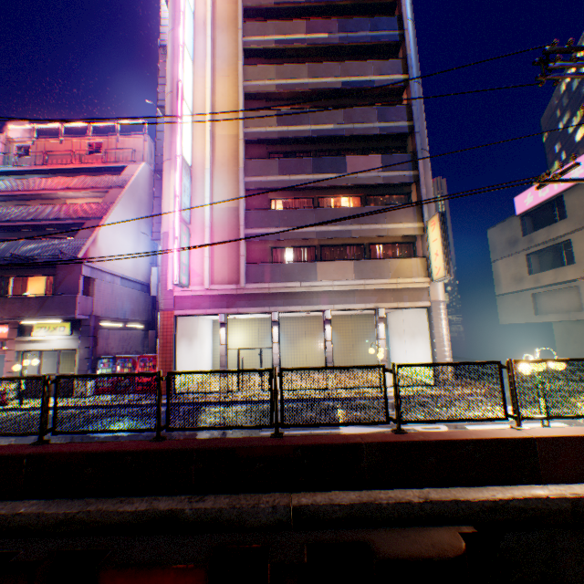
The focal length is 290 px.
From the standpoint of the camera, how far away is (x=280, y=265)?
53.2 feet

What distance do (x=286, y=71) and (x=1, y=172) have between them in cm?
2391

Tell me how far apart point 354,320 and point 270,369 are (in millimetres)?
18174

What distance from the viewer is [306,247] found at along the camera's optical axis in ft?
58.9

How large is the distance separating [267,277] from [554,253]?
20327 mm

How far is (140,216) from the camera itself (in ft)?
71.8

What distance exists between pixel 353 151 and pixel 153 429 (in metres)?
18.8

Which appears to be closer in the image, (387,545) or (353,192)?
(387,545)

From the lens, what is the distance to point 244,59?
18.7 meters

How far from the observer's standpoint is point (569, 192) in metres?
18.4

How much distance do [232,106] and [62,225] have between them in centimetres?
1333

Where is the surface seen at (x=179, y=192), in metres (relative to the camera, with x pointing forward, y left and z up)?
(15.32, 5.91, 5.24)

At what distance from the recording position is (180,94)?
16.0 m

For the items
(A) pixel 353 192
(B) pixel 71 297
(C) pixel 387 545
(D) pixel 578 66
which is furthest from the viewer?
(A) pixel 353 192

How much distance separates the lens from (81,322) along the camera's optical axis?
1628 centimetres

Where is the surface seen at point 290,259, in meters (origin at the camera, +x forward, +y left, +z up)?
(22.44, 0.11, 2.49)

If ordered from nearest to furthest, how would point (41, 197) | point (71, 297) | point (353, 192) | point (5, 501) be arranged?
point (5, 501)
point (71, 297)
point (353, 192)
point (41, 197)

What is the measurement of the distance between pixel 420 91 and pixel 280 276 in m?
14.5

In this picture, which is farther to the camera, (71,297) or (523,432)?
(71,297)

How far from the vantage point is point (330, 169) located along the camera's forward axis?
1700 centimetres

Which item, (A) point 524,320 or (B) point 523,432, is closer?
(B) point 523,432

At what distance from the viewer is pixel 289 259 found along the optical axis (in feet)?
73.6

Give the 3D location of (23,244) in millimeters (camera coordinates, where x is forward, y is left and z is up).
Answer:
(16797, 15458, 2756)
